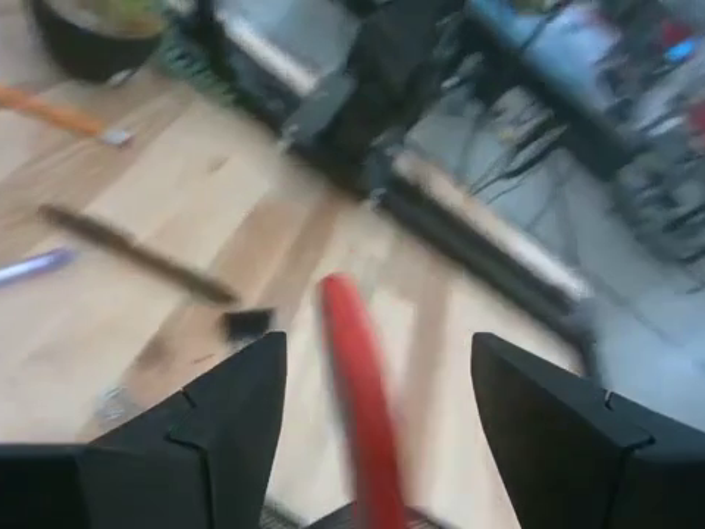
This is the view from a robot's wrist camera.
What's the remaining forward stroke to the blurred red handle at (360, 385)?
About 0.008 m along the axis.

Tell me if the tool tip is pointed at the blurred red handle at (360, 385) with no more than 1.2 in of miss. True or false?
true

